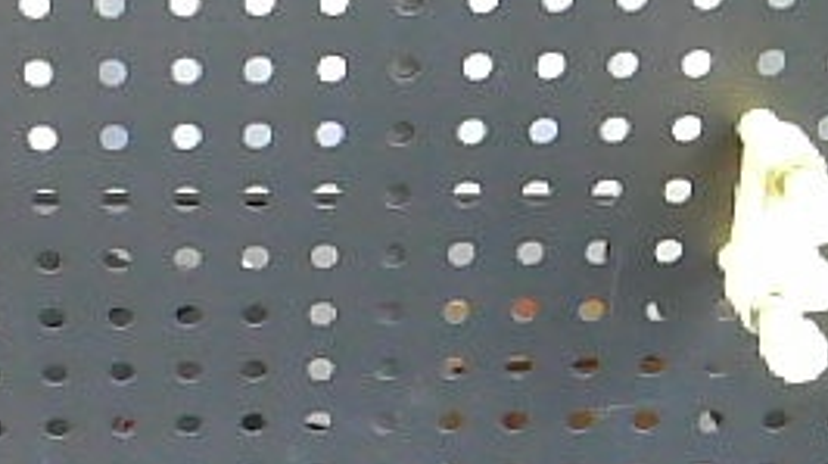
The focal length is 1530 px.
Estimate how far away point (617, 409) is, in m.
0.373
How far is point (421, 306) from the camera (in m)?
0.361
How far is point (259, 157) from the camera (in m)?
0.342
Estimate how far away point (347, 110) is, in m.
0.337
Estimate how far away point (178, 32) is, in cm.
32.9
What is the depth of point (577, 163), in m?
0.343
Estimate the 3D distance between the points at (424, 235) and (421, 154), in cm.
2.1
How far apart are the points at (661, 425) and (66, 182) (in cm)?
15.8
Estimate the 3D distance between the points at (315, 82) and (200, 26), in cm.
2.9
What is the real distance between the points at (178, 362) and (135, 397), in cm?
1.4
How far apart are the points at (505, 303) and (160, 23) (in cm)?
10.6
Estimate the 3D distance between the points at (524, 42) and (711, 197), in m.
0.061
